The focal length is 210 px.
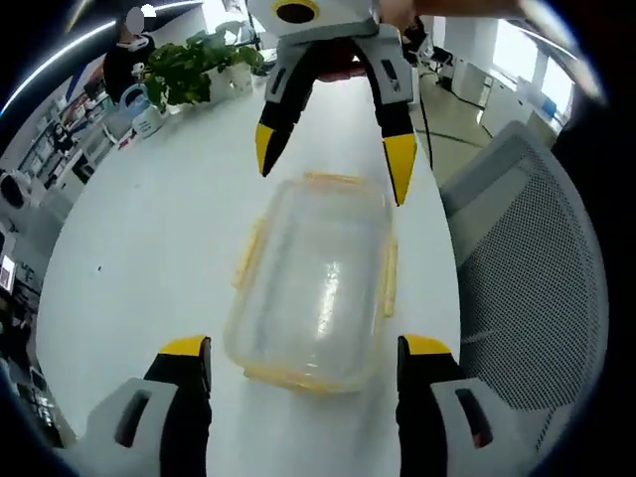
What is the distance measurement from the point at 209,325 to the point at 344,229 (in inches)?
7.58

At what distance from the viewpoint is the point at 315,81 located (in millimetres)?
504

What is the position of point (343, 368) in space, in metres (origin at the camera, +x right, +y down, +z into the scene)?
(0.029, 0.121, 0.172)

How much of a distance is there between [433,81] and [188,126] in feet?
13.24

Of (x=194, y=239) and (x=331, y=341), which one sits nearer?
(x=331, y=341)

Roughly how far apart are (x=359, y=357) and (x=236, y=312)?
0.14m

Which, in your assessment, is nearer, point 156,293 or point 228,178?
point 156,293

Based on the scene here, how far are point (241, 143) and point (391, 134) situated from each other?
0.33m

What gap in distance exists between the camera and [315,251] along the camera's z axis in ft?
0.77

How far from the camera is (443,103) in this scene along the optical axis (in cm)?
196.3

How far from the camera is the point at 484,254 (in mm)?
197

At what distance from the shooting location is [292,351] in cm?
18.5

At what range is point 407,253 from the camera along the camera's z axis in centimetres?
22.4

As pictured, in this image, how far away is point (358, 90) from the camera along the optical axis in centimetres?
45.2

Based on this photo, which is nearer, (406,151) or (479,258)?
(406,151)

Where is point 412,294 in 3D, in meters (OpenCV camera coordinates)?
(0.106, 0.057, 0.200)

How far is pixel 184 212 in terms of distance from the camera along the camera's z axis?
11.36 inches
